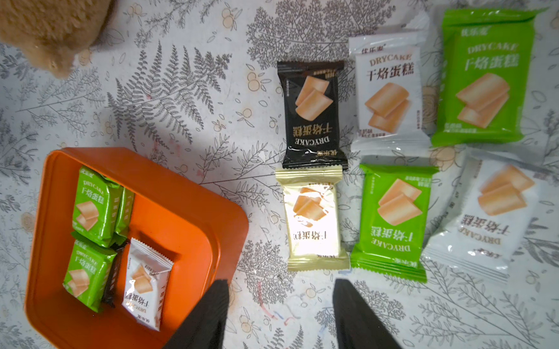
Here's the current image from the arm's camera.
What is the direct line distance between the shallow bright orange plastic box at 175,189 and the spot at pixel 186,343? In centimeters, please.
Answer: 15.1 cm.
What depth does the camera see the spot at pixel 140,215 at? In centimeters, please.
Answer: 24.6 cm.
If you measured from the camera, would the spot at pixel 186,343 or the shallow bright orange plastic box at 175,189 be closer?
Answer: The spot at pixel 186,343.
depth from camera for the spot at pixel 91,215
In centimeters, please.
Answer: 22.5 cm.
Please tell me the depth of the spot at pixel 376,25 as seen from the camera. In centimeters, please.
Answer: 16.4 cm.
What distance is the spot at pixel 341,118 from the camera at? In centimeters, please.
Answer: 17.9 cm.
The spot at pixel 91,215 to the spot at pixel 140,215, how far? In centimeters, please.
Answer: 4.3 cm.
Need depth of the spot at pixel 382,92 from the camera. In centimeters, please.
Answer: 15.5 cm.
